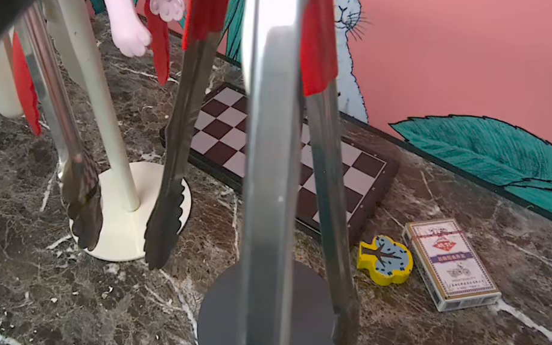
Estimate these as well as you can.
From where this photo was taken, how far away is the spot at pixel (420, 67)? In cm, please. Around 55.8 cm
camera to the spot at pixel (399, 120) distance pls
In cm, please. Around 61.7 cm
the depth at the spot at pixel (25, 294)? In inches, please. Around 15.7 in
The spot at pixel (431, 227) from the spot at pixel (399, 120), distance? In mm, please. Around 196 mm
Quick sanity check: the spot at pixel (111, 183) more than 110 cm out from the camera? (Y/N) N
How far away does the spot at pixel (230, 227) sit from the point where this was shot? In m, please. Around 0.474 m
